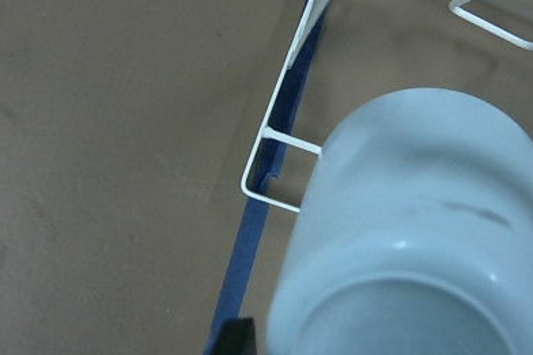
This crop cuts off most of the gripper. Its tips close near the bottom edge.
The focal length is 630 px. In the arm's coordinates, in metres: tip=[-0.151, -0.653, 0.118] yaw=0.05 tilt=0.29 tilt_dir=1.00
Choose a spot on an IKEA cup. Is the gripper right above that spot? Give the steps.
IKEA cup: pixel (412, 264)
Going straight down, the gripper lands at: (401, 342)
Offset right in the picture ≈ -0.009 m
Offset up in the picture ≈ 0.024 m
Picture right, in the arm's axes = (cos(yaw), sin(yaw)) = (cos(0.05), sin(0.05)) = (0.999, 0.050)
Picture up, in the arm's axes = (-sin(yaw), cos(yaw)) = (-0.050, 0.999)
Move = offset right * picture right + offset up * picture up = -0.009 * (0.999, 0.050) + 0.024 * (-0.050, 0.999) = (-0.010, 0.024) m
New position = tip + move = (-0.151, -0.653) + (-0.010, 0.024) = (-0.161, -0.629) m
Distance to move = sqrt((-0.010)^2 + 0.024^2) = 0.026 m
Lined up (within 0.02 m)? 0.026 >= 0.02, so no
